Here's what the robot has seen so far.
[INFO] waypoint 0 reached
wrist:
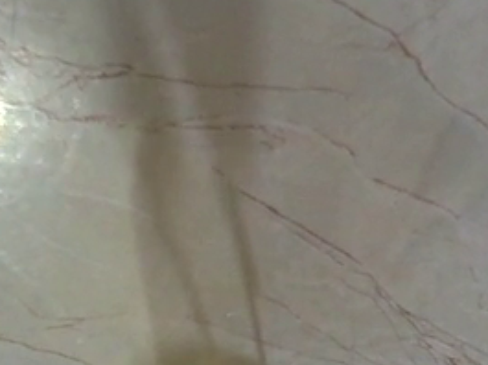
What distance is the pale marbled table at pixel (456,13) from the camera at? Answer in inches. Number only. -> 2.9
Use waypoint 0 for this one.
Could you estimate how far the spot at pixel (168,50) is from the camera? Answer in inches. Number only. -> 2.9
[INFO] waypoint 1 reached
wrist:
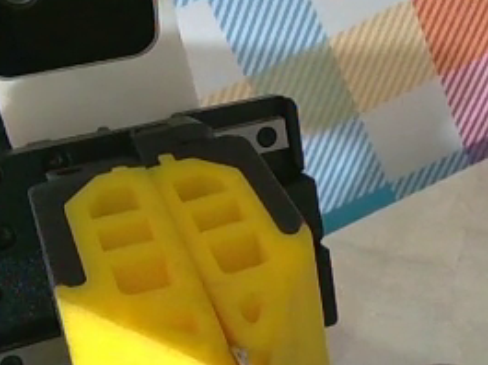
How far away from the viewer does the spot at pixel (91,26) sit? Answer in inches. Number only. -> 6.7
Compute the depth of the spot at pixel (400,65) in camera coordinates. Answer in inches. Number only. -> 28.0
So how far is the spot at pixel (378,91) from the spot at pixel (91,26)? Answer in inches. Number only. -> 22.7
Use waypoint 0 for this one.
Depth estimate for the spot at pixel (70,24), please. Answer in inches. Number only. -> 2.9
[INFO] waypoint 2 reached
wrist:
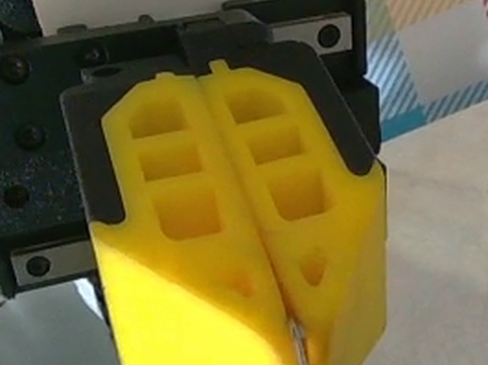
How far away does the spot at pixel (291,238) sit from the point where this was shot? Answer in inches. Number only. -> 4.4
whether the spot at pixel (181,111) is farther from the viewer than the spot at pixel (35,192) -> no
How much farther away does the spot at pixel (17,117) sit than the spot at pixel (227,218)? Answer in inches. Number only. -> 1.6
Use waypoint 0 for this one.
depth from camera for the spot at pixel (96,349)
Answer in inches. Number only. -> 3.8
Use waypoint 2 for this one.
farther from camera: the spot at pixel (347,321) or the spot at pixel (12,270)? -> spot at pixel (12,270)
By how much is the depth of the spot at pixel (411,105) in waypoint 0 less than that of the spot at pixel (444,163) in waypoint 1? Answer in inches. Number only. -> 27.0
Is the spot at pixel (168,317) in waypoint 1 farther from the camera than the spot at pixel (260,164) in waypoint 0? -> yes
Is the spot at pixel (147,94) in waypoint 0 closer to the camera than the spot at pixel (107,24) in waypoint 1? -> yes
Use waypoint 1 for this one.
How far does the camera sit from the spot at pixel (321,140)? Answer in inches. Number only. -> 28.9
